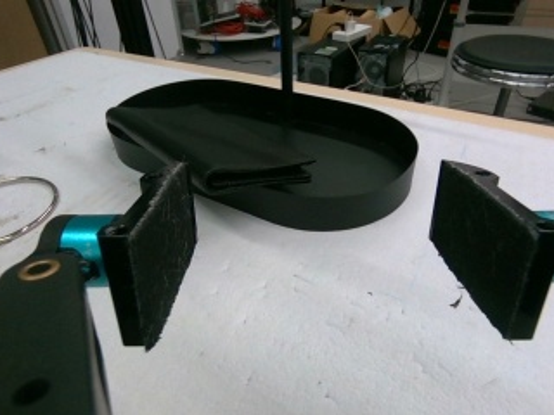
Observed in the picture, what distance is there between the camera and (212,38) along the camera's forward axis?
278.3 centimetres

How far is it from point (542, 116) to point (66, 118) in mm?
2007

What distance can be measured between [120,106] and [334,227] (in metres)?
0.259

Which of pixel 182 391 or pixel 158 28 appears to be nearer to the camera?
pixel 182 391

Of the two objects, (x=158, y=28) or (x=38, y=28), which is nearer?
(x=38, y=28)

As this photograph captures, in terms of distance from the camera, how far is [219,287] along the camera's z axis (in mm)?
227

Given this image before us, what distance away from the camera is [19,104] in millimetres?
482

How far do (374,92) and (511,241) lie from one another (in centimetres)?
176.3

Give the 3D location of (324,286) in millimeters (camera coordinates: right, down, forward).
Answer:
(28, 47, 224)

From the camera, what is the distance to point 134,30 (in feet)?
4.537

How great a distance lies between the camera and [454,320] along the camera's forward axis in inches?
7.87

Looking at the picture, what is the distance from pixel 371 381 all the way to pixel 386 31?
8.112 ft

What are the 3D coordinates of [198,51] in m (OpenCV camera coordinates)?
(-0.603, -1.203, 2.890)

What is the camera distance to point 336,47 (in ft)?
5.326

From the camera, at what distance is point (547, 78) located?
0.841 metres

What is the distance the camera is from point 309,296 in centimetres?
21.8

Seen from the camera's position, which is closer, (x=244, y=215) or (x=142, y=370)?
(x=142, y=370)

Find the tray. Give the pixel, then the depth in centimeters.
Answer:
[350, 208], 25.0 centimeters
